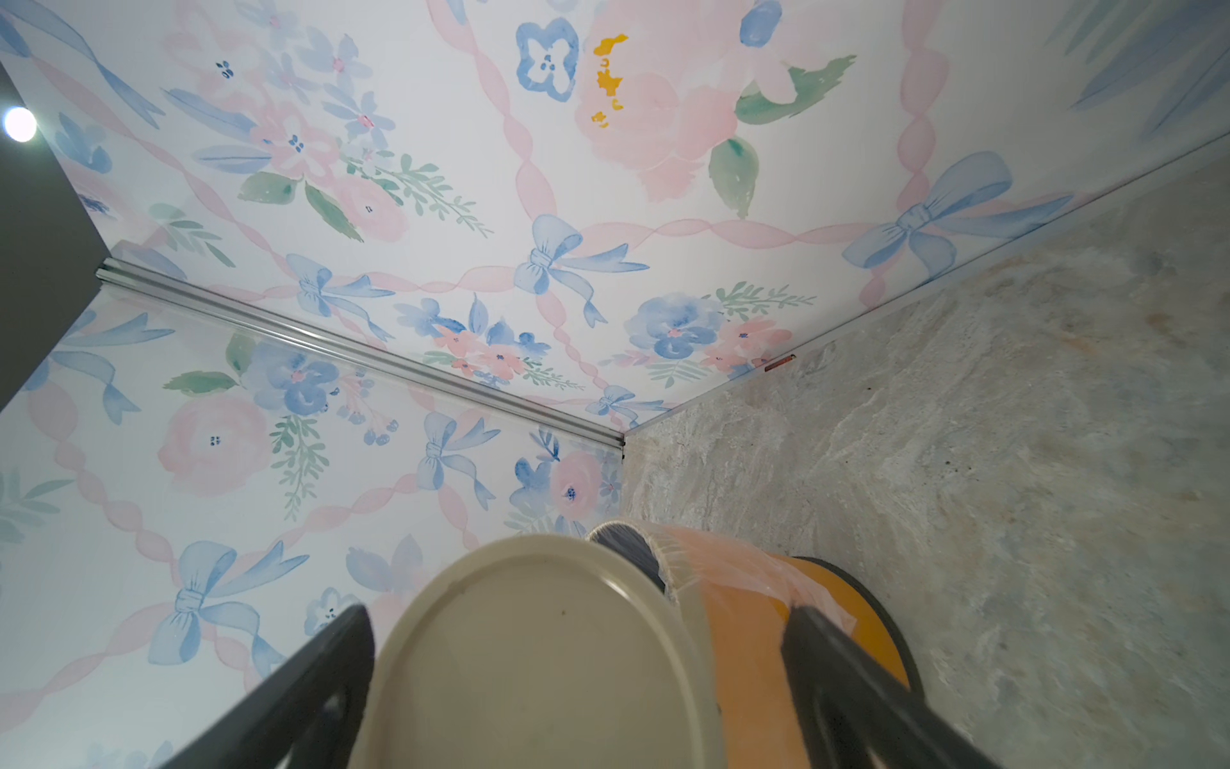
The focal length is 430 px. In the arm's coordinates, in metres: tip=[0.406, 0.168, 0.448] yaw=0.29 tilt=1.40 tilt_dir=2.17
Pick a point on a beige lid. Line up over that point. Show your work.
Beige lid: pixel (540, 666)
Going straight down, the gripper lands at: (597, 631)
Gap right in the picture ≈ -0.011 m
Gap up in the picture ≈ -0.005 m
Picture right, in the arm's axes = (cos(yaw), sin(yaw)) = (cos(0.29), sin(0.29)) = (0.958, 0.286)
Picture up, in the arm's axes = (-sin(yaw), cos(yaw)) = (-0.286, 0.958)
Move = gap right * picture right + gap up * picture up = -0.011 * (0.958, 0.286) + (-0.005) * (-0.286, 0.958) = (-0.009, -0.008) m
New position = tip + move = (0.406, 0.168) + (-0.009, -0.008) = (0.397, 0.160) m
Distance to move = sqrt((-0.009)^2 + (-0.008)^2) = 0.012 m
Lined up already (within 0.02 m)? 0.012 < 0.02, so yes
